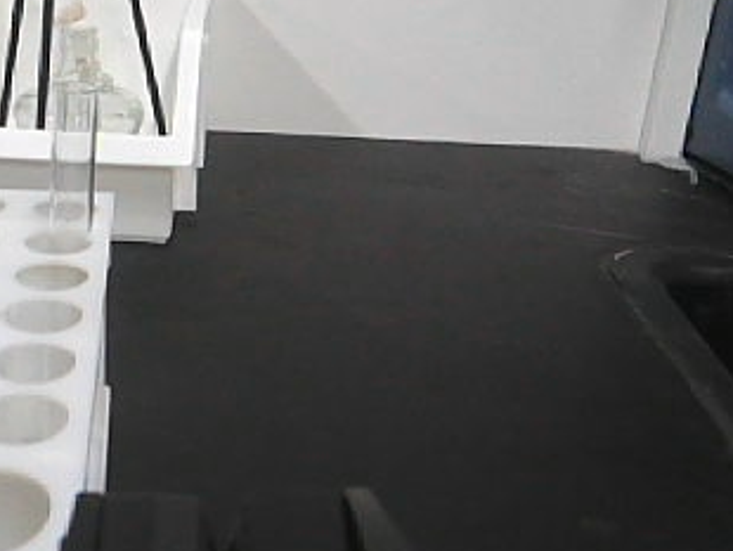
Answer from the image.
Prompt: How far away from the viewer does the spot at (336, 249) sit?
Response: 25.7 inches, roughly.

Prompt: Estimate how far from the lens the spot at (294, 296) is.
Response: I'd estimate 23.4 inches.

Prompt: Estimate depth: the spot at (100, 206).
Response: I'd say 16.6 inches.

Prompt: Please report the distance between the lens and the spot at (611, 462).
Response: Around 19.0 inches.

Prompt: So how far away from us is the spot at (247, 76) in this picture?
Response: It's roughly 32.4 inches from the lens.

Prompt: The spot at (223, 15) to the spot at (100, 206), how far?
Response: It comes to 16.1 inches.

